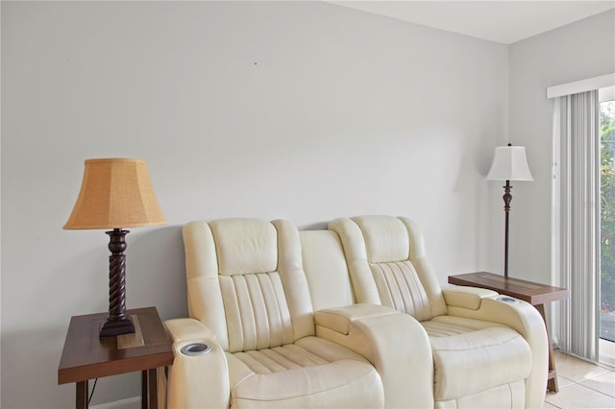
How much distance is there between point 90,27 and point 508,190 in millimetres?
3018

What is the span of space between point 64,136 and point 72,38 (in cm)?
51

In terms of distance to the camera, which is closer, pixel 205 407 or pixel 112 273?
pixel 205 407

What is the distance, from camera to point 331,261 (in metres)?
2.79

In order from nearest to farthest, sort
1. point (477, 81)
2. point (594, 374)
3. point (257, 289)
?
point (257, 289), point (594, 374), point (477, 81)

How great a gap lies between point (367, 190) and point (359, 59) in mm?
926

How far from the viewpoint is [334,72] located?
3.11 metres

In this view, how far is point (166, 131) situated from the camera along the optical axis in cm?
257

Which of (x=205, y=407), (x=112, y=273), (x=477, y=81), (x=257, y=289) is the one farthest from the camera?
(x=477, y=81)

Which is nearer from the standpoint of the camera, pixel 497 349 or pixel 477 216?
pixel 497 349

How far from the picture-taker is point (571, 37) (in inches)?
134

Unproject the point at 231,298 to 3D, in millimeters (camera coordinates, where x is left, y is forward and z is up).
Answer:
(400, 2393, -491)

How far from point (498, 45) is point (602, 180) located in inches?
55.0

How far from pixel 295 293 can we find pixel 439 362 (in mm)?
838

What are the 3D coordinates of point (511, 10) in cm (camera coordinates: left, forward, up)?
(-142, 318, 136)

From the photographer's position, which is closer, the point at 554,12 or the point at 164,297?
the point at 164,297

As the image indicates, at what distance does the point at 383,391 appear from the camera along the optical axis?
6.51ft

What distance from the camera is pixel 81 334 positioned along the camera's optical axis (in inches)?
76.4

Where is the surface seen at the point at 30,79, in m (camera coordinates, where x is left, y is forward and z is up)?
(1.37, 2.26, 0.62)

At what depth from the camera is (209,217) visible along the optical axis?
2.69m

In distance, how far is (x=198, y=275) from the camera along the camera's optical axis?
2.37 meters

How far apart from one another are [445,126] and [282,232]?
1.72m

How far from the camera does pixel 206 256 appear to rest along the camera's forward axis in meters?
2.40
